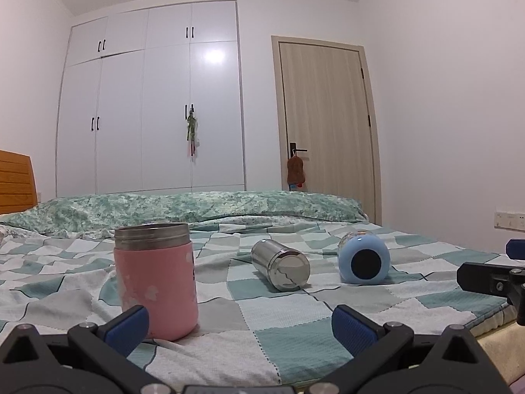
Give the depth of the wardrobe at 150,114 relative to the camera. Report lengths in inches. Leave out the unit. 86.8
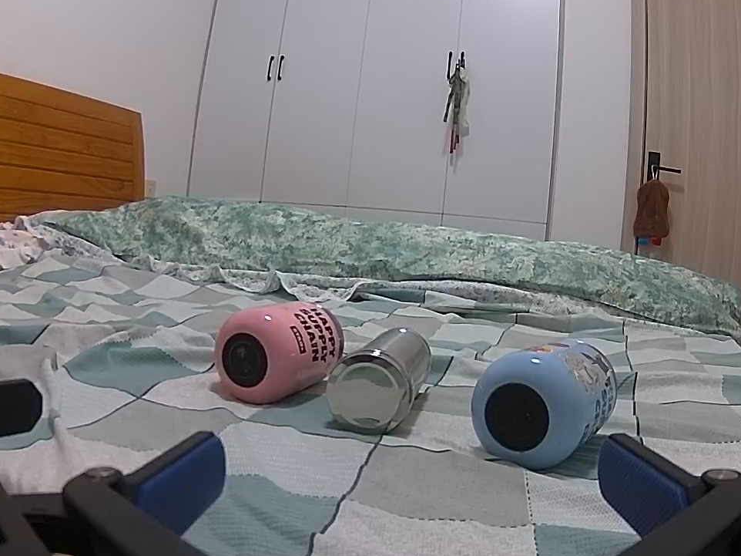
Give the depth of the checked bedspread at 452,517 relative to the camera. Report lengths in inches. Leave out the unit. 10.9
